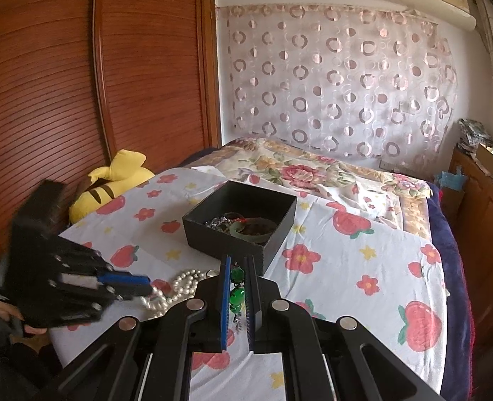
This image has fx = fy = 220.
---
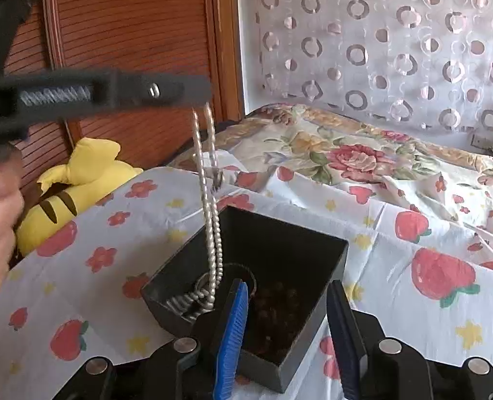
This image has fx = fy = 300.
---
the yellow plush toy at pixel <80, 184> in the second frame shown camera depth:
0.68 m
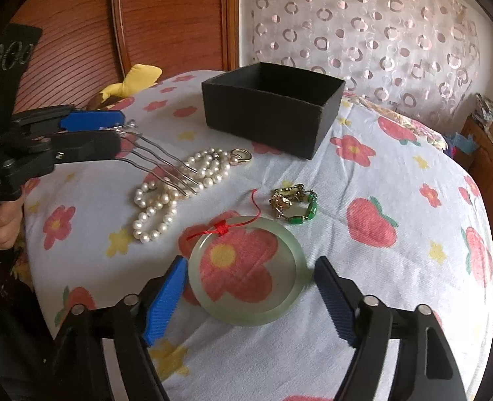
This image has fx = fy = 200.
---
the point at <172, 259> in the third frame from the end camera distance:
0.30 m
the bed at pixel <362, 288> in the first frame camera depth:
0.25 m
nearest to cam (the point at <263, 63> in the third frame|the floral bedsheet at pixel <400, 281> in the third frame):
the floral bedsheet at pixel <400, 281> in the third frame
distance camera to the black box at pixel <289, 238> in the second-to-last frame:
0.26 m
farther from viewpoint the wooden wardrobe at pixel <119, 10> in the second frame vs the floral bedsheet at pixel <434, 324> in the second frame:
the wooden wardrobe
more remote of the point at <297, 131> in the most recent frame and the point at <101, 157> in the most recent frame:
the point at <297, 131> in the most recent frame
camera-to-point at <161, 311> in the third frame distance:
0.07 m
